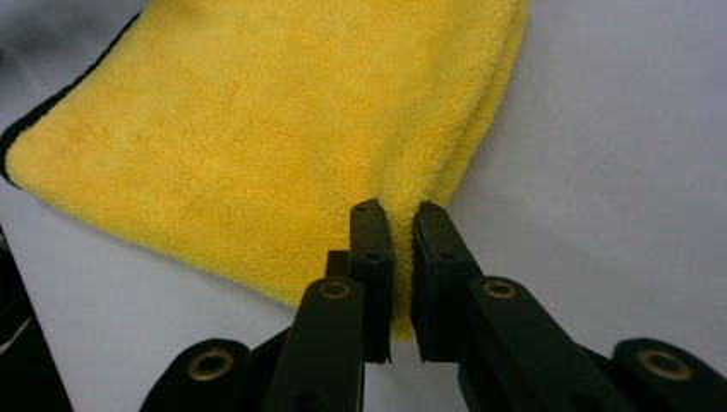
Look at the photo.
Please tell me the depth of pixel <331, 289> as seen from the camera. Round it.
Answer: 7 centimetres
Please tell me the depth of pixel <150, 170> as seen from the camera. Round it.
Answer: 17 centimetres
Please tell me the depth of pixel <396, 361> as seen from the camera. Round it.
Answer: 12 centimetres
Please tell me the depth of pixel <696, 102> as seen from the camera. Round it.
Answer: 13 centimetres
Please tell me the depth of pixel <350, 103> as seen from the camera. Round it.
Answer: 15 centimetres
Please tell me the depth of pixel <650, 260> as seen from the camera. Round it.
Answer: 11 centimetres
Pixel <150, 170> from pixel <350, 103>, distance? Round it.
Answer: 10 centimetres
